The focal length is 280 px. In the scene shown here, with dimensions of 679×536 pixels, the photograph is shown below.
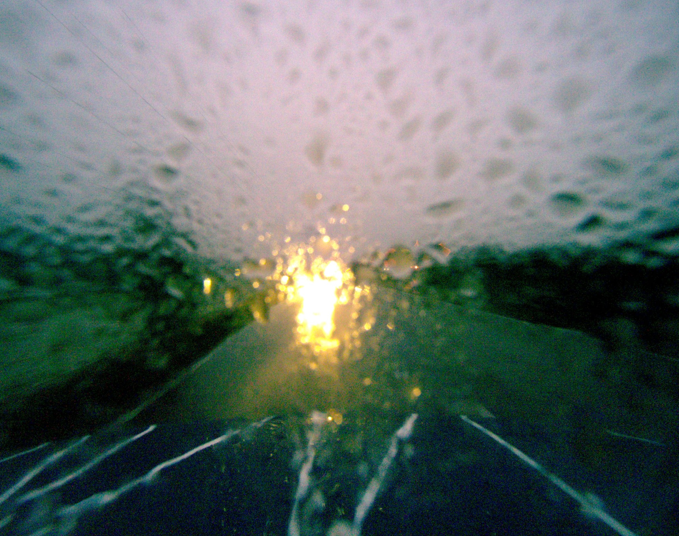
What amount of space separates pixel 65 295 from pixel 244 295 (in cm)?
3914

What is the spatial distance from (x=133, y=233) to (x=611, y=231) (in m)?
17.4

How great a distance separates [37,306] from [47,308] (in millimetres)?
3692

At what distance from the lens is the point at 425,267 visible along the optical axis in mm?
52070

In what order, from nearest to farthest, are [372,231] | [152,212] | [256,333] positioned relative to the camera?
[372,231]
[256,333]
[152,212]

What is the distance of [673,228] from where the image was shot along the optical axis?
9301mm

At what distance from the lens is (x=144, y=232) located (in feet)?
35.9

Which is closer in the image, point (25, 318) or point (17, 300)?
point (25, 318)

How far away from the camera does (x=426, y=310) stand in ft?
38.6

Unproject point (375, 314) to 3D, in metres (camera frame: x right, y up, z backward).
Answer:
(1.37, -1.79, -10.93)

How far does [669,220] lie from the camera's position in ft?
33.2

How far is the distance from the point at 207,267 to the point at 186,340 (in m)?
9.30

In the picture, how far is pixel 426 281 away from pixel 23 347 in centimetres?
4398

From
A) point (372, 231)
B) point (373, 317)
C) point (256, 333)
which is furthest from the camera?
point (373, 317)

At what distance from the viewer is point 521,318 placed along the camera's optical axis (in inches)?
420

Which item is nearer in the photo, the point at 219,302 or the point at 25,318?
the point at 25,318

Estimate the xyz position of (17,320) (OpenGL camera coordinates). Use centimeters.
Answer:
(-3366, -552, -2687)

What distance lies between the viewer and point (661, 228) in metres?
9.86

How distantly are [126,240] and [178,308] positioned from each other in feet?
10.6

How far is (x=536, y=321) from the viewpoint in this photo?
34.2ft

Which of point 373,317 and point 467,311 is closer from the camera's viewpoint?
point 373,317

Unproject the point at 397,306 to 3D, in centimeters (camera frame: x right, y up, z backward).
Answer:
(261, -178, -1302)

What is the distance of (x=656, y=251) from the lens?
9.87 metres
